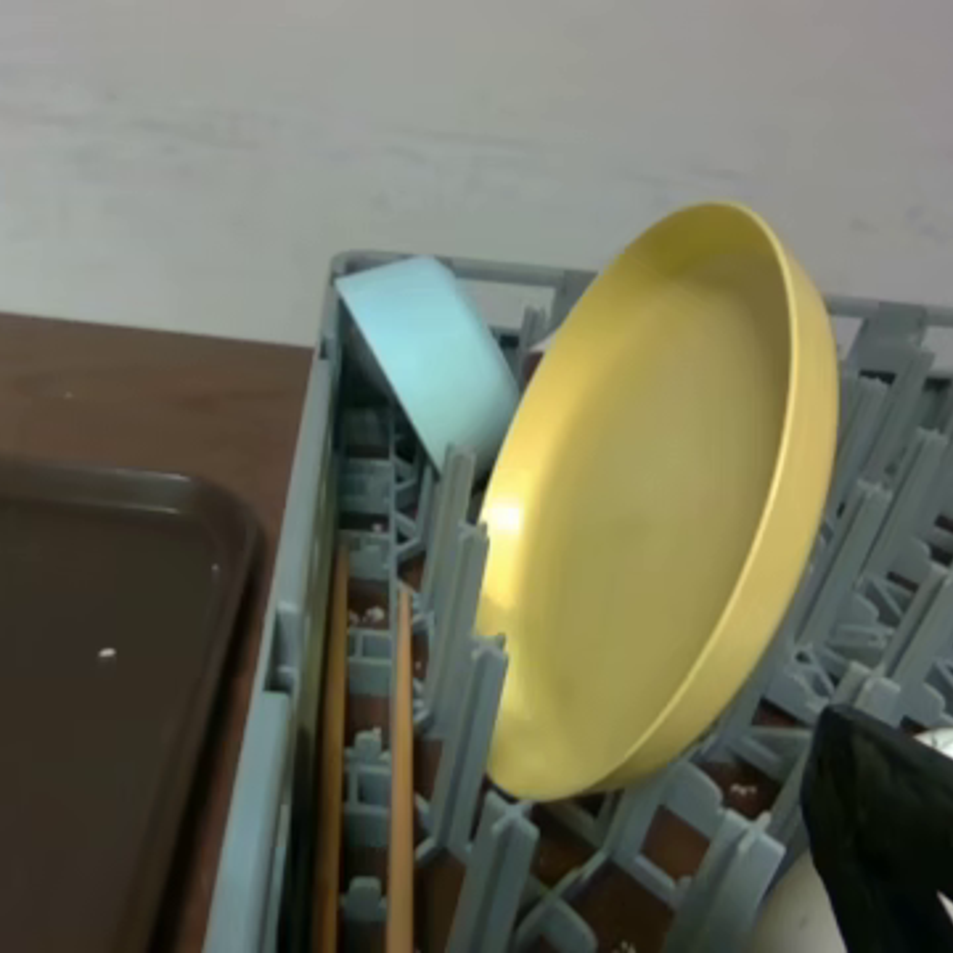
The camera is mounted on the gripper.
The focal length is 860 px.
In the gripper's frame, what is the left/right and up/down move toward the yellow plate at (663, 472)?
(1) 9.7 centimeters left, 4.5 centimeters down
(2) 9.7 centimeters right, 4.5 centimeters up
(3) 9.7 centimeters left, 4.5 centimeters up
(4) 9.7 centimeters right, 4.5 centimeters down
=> 4
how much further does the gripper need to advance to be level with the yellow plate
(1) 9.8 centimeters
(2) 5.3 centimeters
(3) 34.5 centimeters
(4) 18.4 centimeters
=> 4
